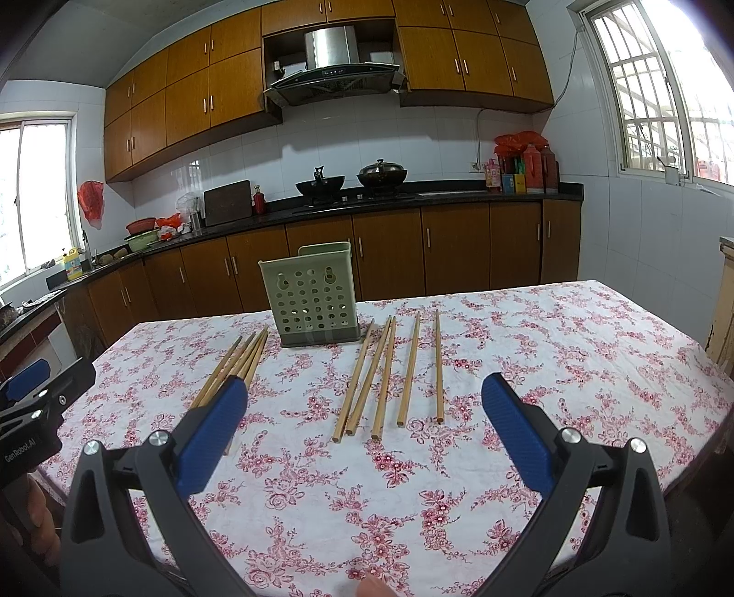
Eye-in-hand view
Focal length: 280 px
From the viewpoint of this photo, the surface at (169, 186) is 1.89 meters away.
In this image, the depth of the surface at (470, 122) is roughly 1.75 meters.
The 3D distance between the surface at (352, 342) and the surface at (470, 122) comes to 2.10 meters.
